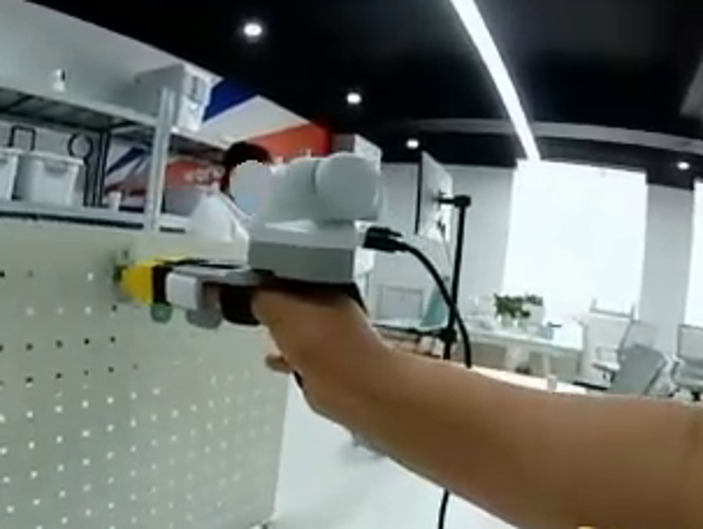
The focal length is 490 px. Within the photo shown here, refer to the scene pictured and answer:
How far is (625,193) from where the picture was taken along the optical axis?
5377mm

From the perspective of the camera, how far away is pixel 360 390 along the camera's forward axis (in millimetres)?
256

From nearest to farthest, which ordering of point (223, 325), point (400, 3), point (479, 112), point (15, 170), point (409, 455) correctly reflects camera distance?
1. point (409, 455)
2. point (223, 325)
3. point (15, 170)
4. point (400, 3)
5. point (479, 112)

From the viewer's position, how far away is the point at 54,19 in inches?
94.52

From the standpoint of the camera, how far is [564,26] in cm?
301.0

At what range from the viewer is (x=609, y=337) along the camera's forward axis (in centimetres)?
532.6

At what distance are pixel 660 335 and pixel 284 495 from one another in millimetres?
5819

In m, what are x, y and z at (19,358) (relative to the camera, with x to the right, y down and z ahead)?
(-0.230, 0.061, 0.281)

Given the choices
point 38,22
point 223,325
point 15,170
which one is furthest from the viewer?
point 38,22

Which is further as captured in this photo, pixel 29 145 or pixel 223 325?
pixel 29 145

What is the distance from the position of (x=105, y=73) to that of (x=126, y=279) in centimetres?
318.1

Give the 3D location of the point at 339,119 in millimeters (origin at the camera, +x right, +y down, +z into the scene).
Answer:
(-101, -1637, 5382)

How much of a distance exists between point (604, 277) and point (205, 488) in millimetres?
5914

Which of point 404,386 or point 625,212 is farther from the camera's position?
point 625,212

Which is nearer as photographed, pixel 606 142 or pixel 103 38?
pixel 103 38

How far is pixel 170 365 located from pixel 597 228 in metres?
6.043

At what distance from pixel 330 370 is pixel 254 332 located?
0.912 feet

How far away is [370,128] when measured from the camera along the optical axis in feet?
18.775

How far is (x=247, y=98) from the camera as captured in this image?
13.848 feet

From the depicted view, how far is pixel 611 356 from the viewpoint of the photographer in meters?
4.892

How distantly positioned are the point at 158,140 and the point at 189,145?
1.928 feet

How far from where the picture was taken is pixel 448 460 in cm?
23.3

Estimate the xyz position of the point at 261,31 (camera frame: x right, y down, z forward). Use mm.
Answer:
(-665, -1890, 3587)
